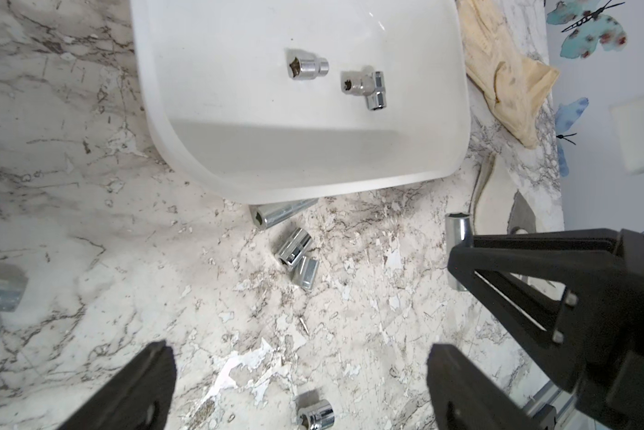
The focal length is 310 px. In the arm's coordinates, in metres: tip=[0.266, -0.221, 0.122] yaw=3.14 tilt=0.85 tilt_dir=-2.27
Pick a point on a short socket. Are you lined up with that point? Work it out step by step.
Short socket: at (314, 419)
Spot straight below the gripper: (188, 296)
Error right in the picture: about 0.085 m
Error up in the picture: about -0.084 m
Picture right, in the arm's axes = (cos(yaw), sin(yaw)) = (cos(3.14), sin(3.14)) = (-1.000, 0.002)
Picture up, in the arm's axes = (-sin(yaw), cos(yaw)) = (-0.002, -1.000)
Move = error right * picture right + error up * picture up = 0.085 * (-1.000, 0.002) + (-0.084) * (-0.002, -1.000) = (-0.085, 0.084) m
Target = tip + move = (0.266, -0.221) + (-0.085, 0.084) = (0.181, -0.137) m
Length of the move = sqrt((-0.085)^2 + 0.084^2) = 0.120 m
Lined up (within 0.02 m)? 0.120 >= 0.02, so no
